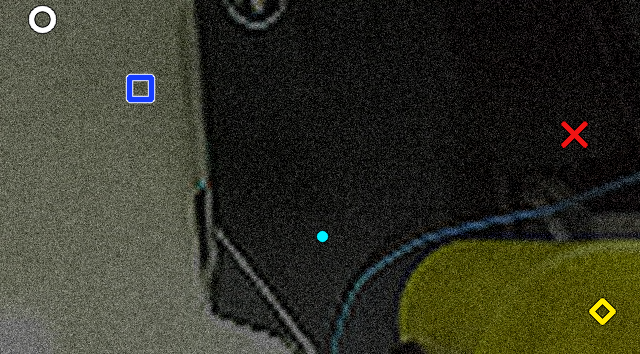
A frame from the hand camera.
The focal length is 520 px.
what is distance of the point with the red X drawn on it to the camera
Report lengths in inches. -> About 19.4 inches.
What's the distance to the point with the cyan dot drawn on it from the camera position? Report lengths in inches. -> About 16.4 inches.
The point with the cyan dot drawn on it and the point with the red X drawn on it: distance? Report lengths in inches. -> About 10.6 inches.
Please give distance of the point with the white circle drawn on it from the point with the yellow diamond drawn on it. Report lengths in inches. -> About 29.6 inches.
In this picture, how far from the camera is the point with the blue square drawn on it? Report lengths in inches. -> About 28.1 inches.
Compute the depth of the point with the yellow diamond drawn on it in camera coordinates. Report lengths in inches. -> About 6.9 inches.
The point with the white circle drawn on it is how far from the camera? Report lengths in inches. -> About 27.6 inches.
